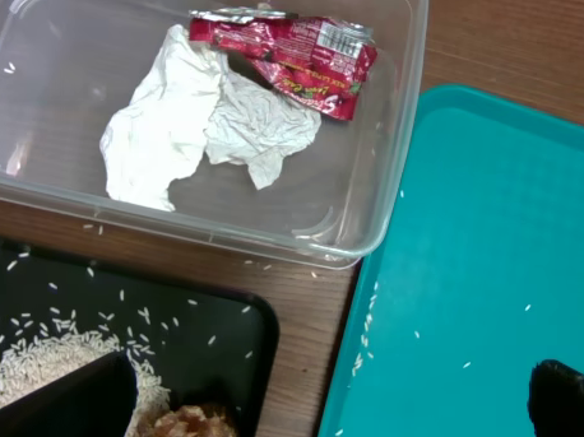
shift to point the fingers at the red wrapper seen at x=311, y=54 - Left by 1.7cm, then up by 5.3cm
fingertips to the teal tray seen at x=541, y=261 - 31.2cm
the black tray seen at x=209, y=373 depth along approach from fingertips - 15.4cm
required lateral move for the black tray seen at x=209, y=373 - Left
jaw tips to the red wrapper seen at x=311, y=54 forward along the tool axis - 27.1cm
